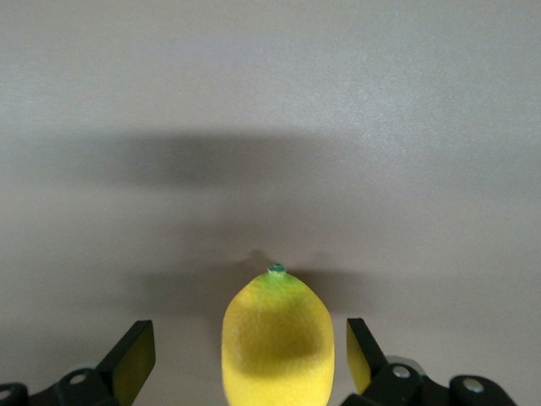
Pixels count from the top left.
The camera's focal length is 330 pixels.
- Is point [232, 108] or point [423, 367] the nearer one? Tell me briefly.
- Point [232, 108], by the look of it.
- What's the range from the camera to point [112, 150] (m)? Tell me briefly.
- 0.177 metres, roughly.
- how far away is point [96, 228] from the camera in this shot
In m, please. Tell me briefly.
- 0.188 metres, roughly.
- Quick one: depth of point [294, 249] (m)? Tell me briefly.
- It's roughly 0.185 metres from the lens.
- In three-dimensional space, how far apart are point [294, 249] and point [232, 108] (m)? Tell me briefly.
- About 0.083 metres, straight-line.
